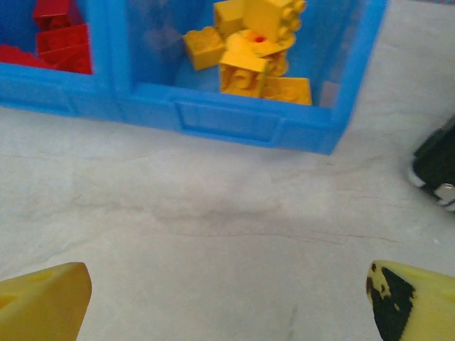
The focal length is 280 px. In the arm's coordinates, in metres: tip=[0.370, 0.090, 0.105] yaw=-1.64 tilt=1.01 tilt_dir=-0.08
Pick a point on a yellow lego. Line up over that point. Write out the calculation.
Yellow lego: pixel (204, 44)
Going straight down, the gripper lands at: (224, 307)
Gap right in the picture ≈ -0.019 m
Gap up in the picture ≈ 0.219 m
Picture right, in the arm's axes = (cos(yaw), sin(yaw)) = (cos(-1.64), sin(-1.64)) = (-0.069, -0.998)
Picture up, in the arm's axes = (-sin(yaw), cos(yaw)) = (0.998, -0.069)
Move = gap right × picture right + gap up × picture up = -0.019 × (-0.069, -0.998) + 0.219 × (0.998, -0.069) = (0.220, 0.004) m
Goal = tip + move = (0.370, 0.090) + (0.220, 0.004) = (0.590, 0.094) m
Length of the move = √(0.220² + 0.004²) = 0.220 m
Lined up to begin with (within 0.02 m)? 0.220 ≥ 0.02, so no
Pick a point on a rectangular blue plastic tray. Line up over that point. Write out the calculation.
Rectangular blue plastic tray: pixel (144, 83)
Going straight down, the gripper lands at: (224, 307)
Gap right in the picture ≈ -0.054 m
Gap up in the picture ≈ 0.130 m
Picture right, in the arm's axes = (cos(yaw), sin(yaw)) = (cos(-1.64), sin(-1.64)) = (-0.069, -0.998)
Picture up, in the arm's axes = (-sin(yaw), cos(yaw)) = (0.998, -0.069)
Move = gap right × picture right + gap up × picture up = -0.054 × (-0.069, -0.998) + 0.130 × (0.998, -0.069) = (0.133, 0.045) m
Goal = tip + move = (0.370, 0.090) + (0.133, 0.045) = (0.503, 0.135) m
Length of the move = √(0.133² + 0.045²) = 0.140 m
Lined up to begin with (within 0.02 m)? 0.140 ≥ 0.02, so no
